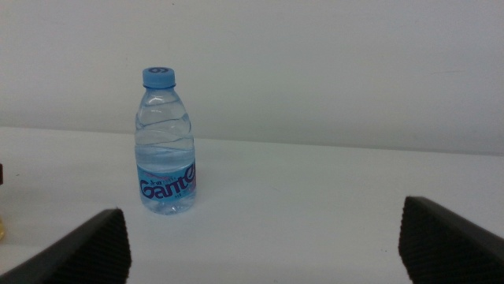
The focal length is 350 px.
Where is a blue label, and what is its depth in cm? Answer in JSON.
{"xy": [165, 186], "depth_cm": 40.7}
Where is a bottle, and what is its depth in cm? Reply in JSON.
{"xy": [163, 135], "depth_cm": 38.8}
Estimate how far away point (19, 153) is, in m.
0.531
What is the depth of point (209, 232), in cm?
40.2
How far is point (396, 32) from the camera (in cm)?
56.7
